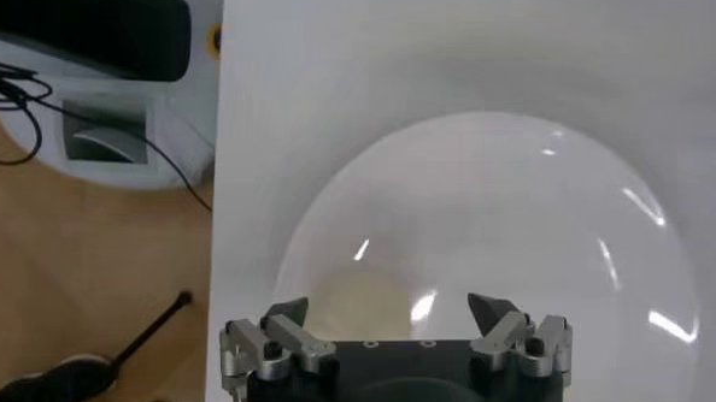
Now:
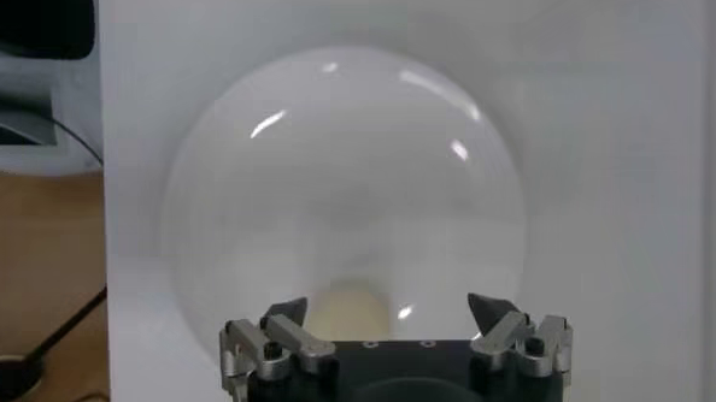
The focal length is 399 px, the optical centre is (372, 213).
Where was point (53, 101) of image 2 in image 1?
[147, 122]
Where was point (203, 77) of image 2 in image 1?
[321, 134]
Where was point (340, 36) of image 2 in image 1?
[476, 90]
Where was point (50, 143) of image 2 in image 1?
[142, 161]
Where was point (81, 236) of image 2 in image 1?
[160, 247]
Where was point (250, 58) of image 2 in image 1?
[373, 114]
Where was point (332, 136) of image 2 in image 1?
[461, 207]
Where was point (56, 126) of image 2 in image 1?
[147, 146]
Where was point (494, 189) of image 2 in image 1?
[652, 278]
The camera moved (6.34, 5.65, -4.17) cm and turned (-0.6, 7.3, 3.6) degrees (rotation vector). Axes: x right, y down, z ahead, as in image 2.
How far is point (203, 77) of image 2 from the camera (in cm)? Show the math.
Same point in image 1: (321, 134)
Lens distortion: small
Without the rotation = (321, 134) rotated by (0.6, -7.3, -3.6) degrees = (263, 133)
Parallax in x = 263 − 203 = 60 px
Pixels from centre = 263 − 372 = -109 px
Depth = (focal length × move right − pixels from centre × move ahead) / parallax = (399 × 6.34 − (-109) × (-4.17)) / 60 = (2529.66 − 454.53) / 60 = 2075.13 / 60 = 34.6 cm
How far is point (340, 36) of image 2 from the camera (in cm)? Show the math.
Same point in image 1: (476, 90)
Lens distortion: small
Without the rotation = (476, 90) rotated by (0.6, -7.3, -3.6) degrees = (416, 84)
Parallax in x = 416 − 340 = 76 px
Pixels from centre = 416 − 372 = 44 px
Depth = (focal length × move right − pixels from centre × move ahead) / parallax = (399 × 6.34 − 44 × (-4.17)) / 76 = (2529.66 − (-183.48)) / 76 = 2713.14 / 76 = 35.7 cm
